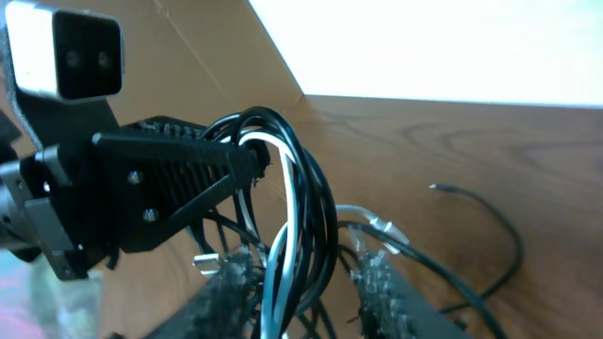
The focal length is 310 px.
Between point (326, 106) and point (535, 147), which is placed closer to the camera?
point (535, 147)

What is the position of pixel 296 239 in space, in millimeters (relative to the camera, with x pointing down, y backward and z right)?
(26, -113, -1)

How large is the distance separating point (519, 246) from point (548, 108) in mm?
242

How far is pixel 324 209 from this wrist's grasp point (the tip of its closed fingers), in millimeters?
31

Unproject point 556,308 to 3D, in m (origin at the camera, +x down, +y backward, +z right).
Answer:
(0.126, -0.271, 0.230)

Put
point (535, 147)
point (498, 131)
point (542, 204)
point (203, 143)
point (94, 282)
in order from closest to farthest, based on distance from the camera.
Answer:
point (203, 143)
point (542, 204)
point (535, 147)
point (498, 131)
point (94, 282)

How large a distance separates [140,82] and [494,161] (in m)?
0.808

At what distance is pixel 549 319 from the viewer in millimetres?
267

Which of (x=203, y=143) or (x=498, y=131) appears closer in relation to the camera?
(x=203, y=143)

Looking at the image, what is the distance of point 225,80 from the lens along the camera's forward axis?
904 millimetres

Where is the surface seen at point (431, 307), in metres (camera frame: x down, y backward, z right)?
(0.028, -0.061, 0.027)

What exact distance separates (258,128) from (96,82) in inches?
3.64

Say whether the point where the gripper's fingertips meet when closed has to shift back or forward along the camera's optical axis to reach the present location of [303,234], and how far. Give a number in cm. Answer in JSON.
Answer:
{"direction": "forward", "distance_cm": 2.1}

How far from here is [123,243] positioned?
161mm

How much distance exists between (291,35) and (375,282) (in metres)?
0.872

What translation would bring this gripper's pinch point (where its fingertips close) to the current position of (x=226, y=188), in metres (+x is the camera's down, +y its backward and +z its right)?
(-0.024, -0.060, -0.036)

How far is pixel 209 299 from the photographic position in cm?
6.6

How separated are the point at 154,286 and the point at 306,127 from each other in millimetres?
520

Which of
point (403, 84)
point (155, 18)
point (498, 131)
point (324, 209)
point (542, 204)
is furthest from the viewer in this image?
point (155, 18)

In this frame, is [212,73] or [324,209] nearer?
[324,209]

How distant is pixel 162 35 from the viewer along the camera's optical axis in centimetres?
79.6

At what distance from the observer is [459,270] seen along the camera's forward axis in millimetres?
338

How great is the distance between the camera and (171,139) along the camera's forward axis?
0.150 metres

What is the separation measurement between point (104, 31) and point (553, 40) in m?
0.496

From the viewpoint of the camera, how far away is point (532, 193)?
1.181ft

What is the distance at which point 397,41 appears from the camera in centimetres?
58.3

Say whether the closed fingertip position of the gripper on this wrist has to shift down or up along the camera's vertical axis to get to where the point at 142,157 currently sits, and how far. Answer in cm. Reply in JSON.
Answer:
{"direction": "up", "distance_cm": 4.0}
